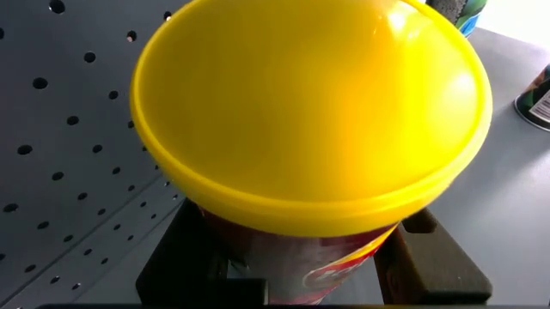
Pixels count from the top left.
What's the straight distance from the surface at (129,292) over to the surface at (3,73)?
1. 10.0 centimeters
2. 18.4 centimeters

2.

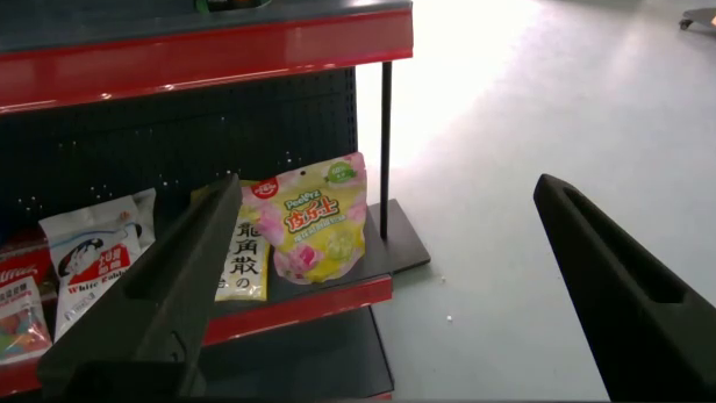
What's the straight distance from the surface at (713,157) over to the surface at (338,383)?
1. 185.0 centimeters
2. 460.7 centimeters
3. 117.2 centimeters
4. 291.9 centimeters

1.

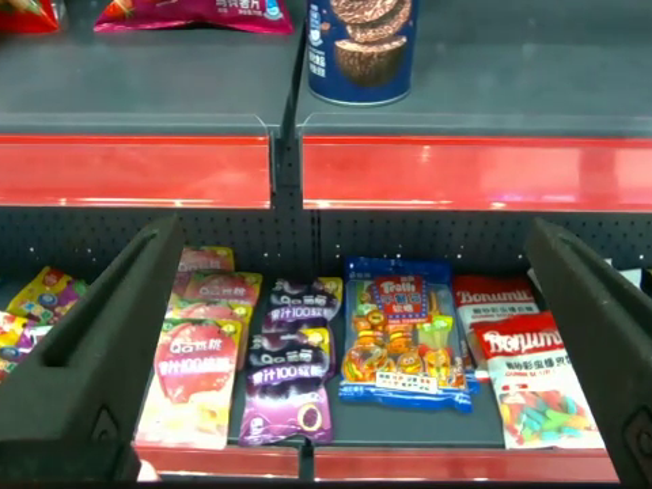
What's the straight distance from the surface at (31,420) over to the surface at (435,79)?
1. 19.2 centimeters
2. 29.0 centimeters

2.

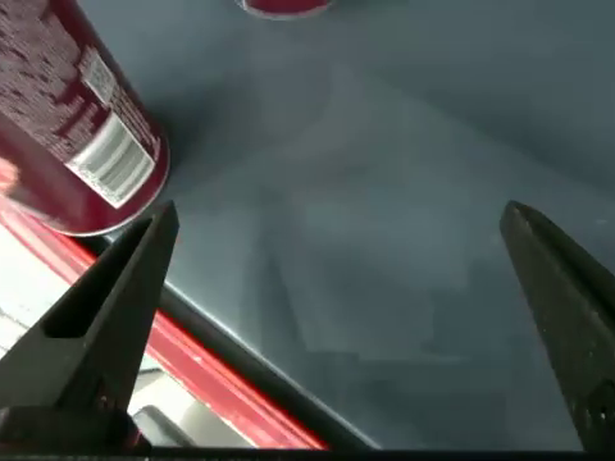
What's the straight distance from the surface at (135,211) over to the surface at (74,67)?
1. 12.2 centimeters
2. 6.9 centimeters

2.

